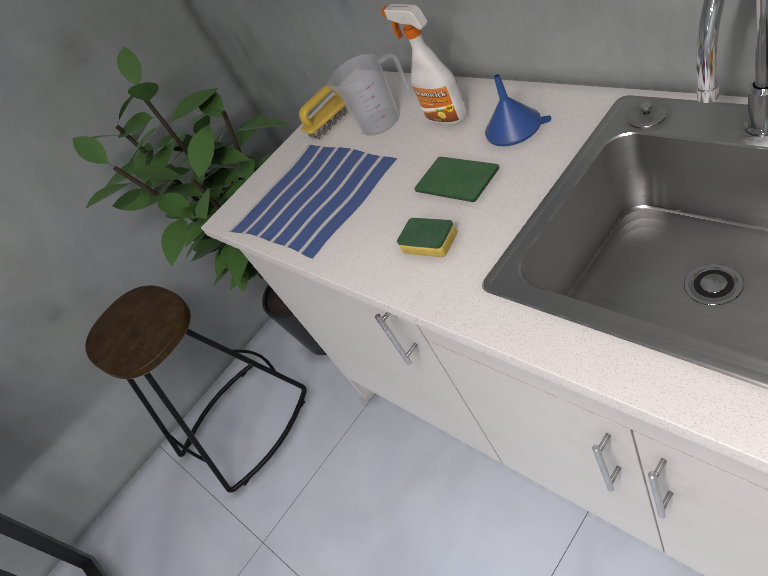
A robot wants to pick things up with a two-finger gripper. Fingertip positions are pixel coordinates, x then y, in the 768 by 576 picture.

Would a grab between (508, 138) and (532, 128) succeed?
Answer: No

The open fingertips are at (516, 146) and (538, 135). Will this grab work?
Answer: No

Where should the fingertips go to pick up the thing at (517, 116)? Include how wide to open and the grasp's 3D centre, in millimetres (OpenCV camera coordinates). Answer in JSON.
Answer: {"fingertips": [[490, 98], [514, 86]], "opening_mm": 49, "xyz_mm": [229, -378, 1217]}

